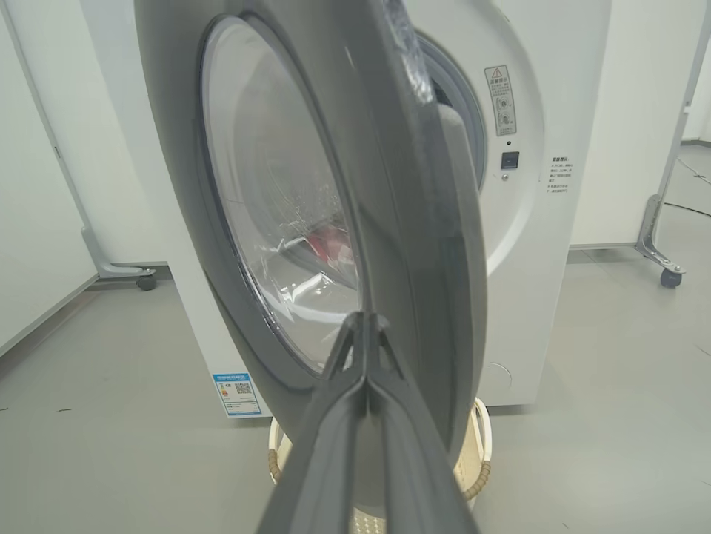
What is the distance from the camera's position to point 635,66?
2.928 ft

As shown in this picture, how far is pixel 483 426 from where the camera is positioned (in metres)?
0.462

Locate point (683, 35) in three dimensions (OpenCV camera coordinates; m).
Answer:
(0.798, -0.566, 0.851)

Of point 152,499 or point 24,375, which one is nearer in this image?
point 152,499

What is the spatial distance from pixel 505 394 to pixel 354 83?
2.087ft

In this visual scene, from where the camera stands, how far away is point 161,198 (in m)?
0.482

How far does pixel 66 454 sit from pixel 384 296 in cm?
81.7

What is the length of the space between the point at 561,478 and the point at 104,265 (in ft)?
4.343

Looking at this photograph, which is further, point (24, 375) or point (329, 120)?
point (24, 375)

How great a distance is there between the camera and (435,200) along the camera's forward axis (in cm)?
11.0

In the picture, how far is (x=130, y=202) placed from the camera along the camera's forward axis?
3.550ft

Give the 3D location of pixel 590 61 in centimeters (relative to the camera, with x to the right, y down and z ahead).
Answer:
(26.3, -22.9, 40.2)

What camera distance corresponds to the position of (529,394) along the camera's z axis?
2.033 feet

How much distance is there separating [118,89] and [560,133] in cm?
53.0

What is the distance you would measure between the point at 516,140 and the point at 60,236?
1195 millimetres

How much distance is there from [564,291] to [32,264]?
145.8cm

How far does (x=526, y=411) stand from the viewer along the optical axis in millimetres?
656

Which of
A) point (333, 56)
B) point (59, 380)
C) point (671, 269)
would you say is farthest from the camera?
point (671, 269)

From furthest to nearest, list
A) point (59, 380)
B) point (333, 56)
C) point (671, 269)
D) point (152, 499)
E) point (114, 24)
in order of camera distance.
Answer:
point (671, 269)
point (59, 380)
point (152, 499)
point (114, 24)
point (333, 56)

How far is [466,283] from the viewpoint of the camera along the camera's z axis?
0.119 meters

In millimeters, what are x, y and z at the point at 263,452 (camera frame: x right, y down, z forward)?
(-161, 326, 618)

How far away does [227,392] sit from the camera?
0.626m

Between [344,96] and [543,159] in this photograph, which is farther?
[543,159]
